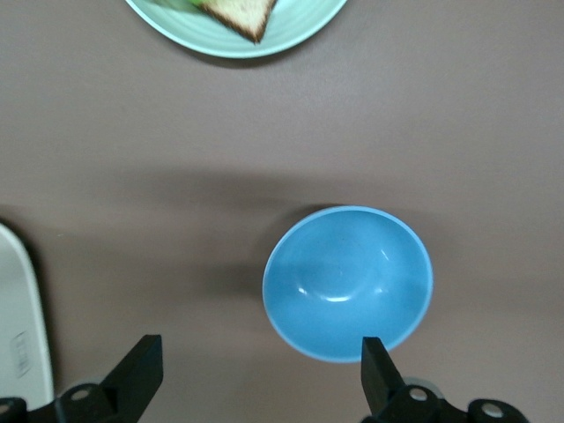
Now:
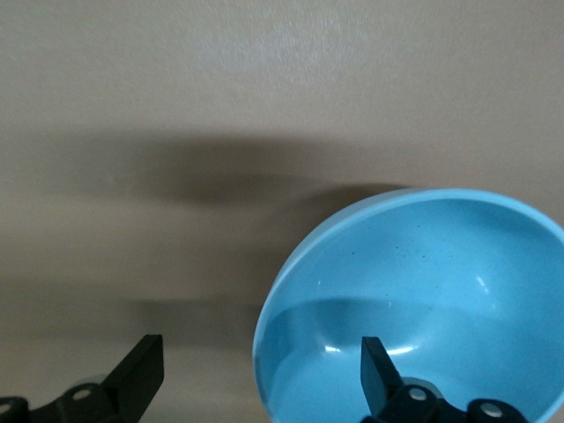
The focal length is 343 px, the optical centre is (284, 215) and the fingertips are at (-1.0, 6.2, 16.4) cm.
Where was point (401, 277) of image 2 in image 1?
[345, 252]
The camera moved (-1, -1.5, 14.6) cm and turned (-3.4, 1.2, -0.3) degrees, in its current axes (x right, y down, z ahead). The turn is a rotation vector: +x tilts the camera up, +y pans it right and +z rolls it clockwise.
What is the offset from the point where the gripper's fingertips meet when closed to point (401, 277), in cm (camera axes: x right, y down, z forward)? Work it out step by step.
In image 1: (345, 252)
Lens distortion: small
Corrected for the turn = (345, 252) rotated by (3.4, -1.2, 0.3) degrees = (337, 232)
Parallax in x = 337 − 401 = -64 px
Pixels from centre = 337 − 284 = 53 px
Depth = (focal length × move right − pixels from centre × move ahead) ÷ parallax = (343 × (-1) − 53 × 14.6) ÷ (-64) = (-343 − 773.8) ÷ (-64) = -1116.8 ÷ (-64) = 17.4 cm
Right of the camera = (x − centre x) × depth ÷ focal length = (401 − 284) × 17.4 ÷ 343 = 5.9 cm
Down from the camera = (y − centre y) × depth ÷ focal length = (277 − 215) × 17.4 ÷ 343 = 3.1 cm
Offset = (right, down, depth) − fingertips = (5.9, 3.1, 17.4) − (-1.0, 6.2, 16.4) = (6.9, -3.1, 1.0) cm
Is that point where the fingertips would close? no
